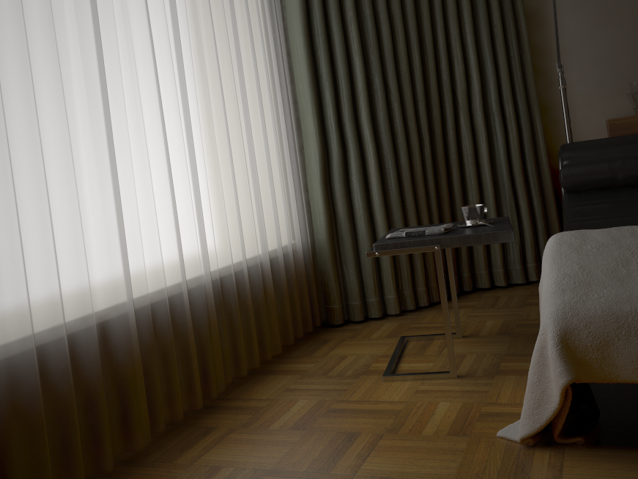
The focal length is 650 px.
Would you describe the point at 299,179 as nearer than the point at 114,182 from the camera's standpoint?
No

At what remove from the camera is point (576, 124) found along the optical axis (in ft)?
13.0

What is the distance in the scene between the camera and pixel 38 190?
5.80 feet

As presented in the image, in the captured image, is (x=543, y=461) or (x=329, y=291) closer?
(x=543, y=461)

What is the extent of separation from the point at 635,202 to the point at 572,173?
11.3 inches

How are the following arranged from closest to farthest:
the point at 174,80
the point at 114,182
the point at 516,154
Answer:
the point at 114,182 < the point at 174,80 < the point at 516,154

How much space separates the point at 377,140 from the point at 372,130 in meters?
0.09

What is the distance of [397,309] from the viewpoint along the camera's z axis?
3462 mm

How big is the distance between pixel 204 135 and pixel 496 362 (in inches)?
57.0

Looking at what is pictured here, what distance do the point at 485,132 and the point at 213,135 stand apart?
1.80 meters

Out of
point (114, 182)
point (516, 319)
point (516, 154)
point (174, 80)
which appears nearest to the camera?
point (114, 182)

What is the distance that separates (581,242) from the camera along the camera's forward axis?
6.59ft

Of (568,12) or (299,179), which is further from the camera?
(568,12)

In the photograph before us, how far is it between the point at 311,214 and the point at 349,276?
38 cm

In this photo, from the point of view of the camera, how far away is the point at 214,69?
2.65 m

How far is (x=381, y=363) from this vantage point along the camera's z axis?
8.94 ft

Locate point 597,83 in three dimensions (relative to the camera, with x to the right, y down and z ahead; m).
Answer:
(1.71, -0.95, 3.88)

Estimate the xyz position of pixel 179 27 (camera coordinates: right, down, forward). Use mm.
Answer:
(-543, -826, 2461)

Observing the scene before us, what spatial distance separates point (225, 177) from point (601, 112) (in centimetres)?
249

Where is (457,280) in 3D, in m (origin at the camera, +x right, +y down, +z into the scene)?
(0.80, 0.23, 3.75)

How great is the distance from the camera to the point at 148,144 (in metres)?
2.25

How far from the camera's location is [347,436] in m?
2.05

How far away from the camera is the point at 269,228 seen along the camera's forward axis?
119 inches
